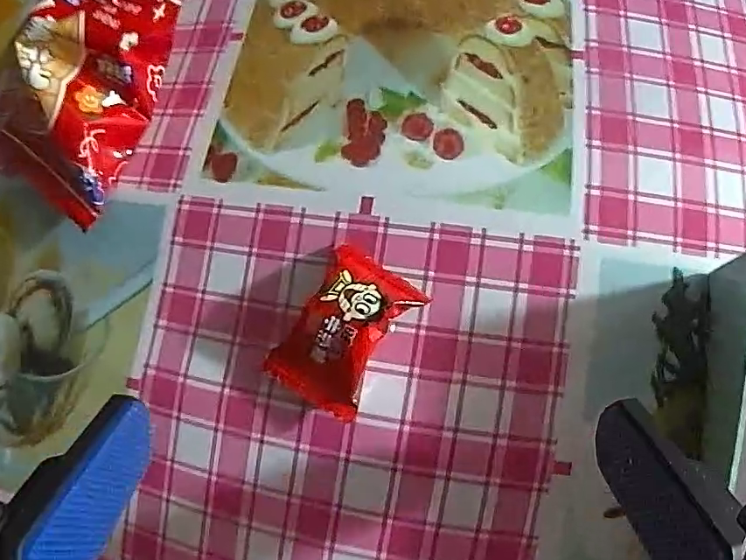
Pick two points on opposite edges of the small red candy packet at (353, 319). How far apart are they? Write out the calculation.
Real span ≈ 4.0 cm
Opposite edges: (304, 397), (385, 271)
Span in pixels = sqrt((385 - 304)^2 + (397 - 271)^2) = 150 px
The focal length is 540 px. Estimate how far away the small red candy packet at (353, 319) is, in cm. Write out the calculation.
Depth = focal length * real span / span in pixels = 540 * 4.0 / 150 = 14.4 cm
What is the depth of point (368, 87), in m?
0.165
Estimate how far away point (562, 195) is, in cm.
14.5
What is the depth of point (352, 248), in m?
0.151
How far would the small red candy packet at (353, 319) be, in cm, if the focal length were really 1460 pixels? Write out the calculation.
Depth = focal length * real span / span in pixels = 1460 * 4.0 / 150 = 38.9 cm
